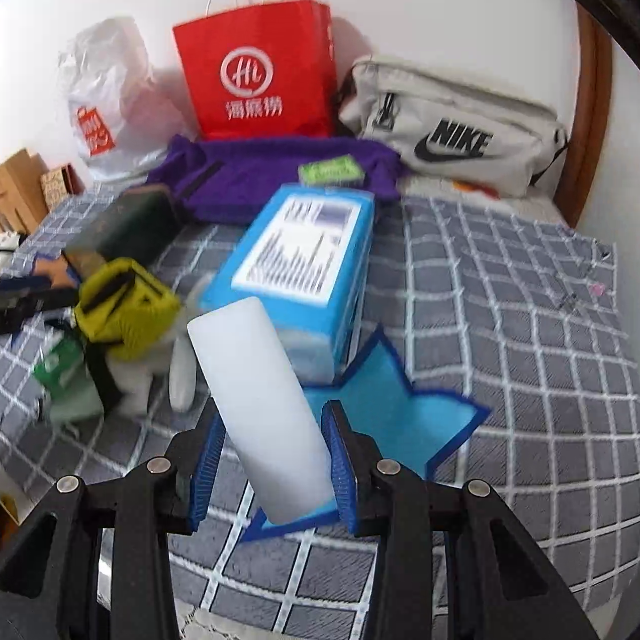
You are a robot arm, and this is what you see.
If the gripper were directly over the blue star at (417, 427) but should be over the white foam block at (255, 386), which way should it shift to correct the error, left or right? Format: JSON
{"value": "left"}
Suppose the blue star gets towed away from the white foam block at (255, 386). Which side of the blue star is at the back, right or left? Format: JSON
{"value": "left"}
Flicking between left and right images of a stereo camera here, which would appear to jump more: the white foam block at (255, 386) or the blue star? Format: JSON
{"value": "the white foam block"}
